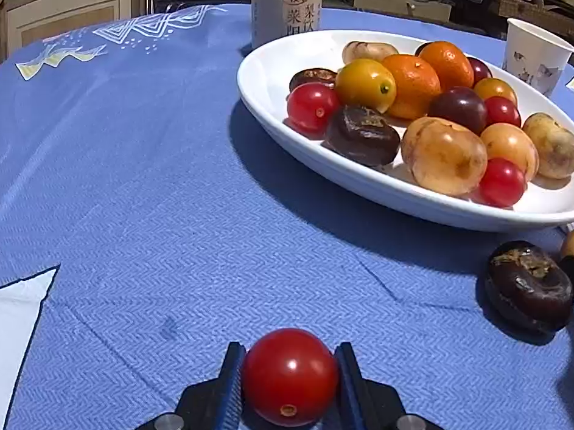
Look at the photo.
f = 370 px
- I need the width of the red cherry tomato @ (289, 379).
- Close to 2.9 cm.
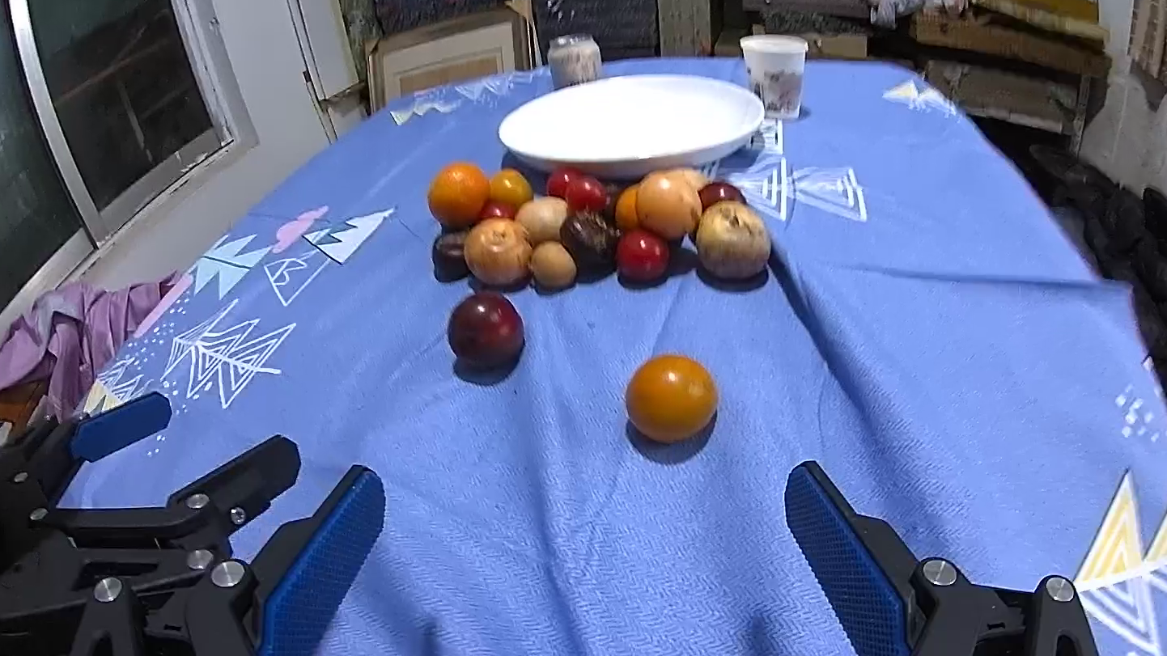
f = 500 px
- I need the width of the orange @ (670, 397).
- Close to 4.0 cm.
